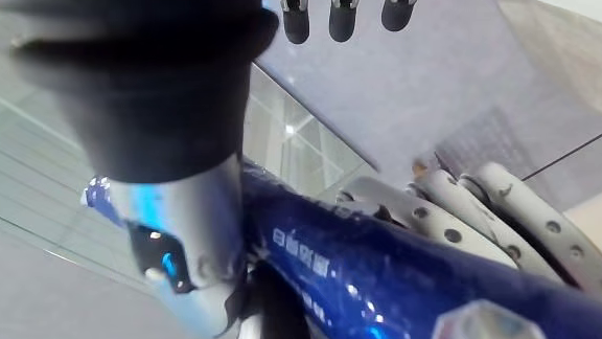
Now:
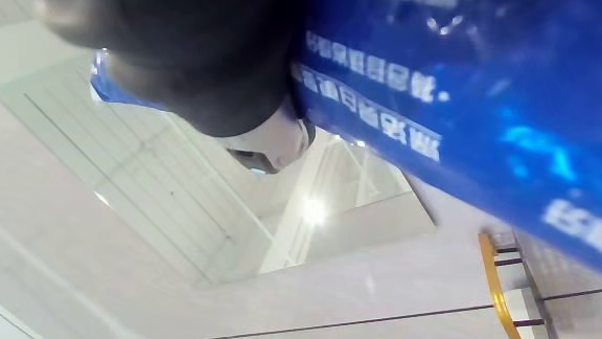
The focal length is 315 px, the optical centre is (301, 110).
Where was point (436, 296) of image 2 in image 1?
hidden
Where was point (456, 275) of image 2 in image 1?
hidden
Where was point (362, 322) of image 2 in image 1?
hidden
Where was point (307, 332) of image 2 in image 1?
hidden
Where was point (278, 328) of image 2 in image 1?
hidden
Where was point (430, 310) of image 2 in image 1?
hidden
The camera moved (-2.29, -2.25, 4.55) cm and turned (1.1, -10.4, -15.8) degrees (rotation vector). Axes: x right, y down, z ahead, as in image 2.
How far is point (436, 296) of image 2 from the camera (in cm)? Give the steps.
Same point in image 1: hidden, so can't triangulate
Depth by eye ≈ 59.6 cm
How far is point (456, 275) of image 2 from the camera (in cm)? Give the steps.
Same point in image 1: hidden, so can't triangulate
Depth by eye ≈ 55.7 cm
